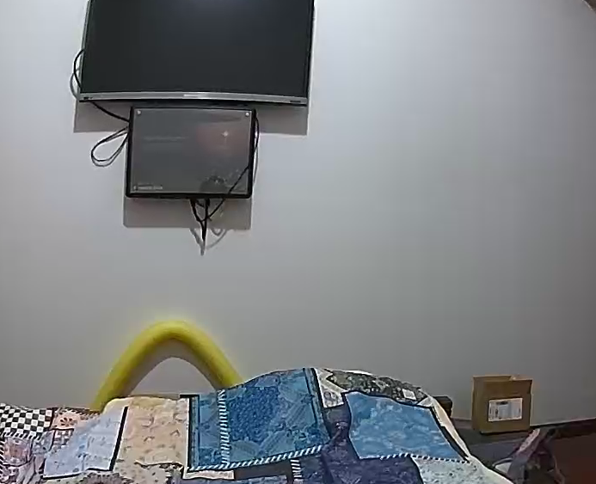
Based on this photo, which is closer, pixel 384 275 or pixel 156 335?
pixel 156 335

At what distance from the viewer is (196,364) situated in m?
1.731

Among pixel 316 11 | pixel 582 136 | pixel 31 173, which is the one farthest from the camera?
pixel 582 136

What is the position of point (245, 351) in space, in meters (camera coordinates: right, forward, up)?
(-0.181, 1.776, -0.370)

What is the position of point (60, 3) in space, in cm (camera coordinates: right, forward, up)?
(-81.2, 158.3, 86.8)

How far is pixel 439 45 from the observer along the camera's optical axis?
184.6 cm

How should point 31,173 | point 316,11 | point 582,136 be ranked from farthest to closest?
point 582,136, point 316,11, point 31,173

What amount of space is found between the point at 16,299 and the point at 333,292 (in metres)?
1.097

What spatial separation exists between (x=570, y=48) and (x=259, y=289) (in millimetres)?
1656

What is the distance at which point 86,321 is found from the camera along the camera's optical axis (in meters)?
1.660

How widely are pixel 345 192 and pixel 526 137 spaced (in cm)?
79.2

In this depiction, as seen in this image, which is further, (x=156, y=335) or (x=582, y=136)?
(x=582, y=136)

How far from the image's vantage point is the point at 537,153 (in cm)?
195.9

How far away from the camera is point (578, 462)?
1.898 m

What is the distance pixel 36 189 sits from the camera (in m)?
1.606

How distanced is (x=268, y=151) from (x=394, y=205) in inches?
18.73

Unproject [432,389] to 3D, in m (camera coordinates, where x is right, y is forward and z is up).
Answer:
(0.519, 1.933, -0.556)

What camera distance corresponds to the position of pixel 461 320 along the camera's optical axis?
6.356 feet

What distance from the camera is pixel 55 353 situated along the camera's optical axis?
1642mm

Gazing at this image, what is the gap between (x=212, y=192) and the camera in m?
1.655

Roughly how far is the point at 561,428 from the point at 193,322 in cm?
169.1

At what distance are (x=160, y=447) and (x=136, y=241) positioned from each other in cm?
92.7
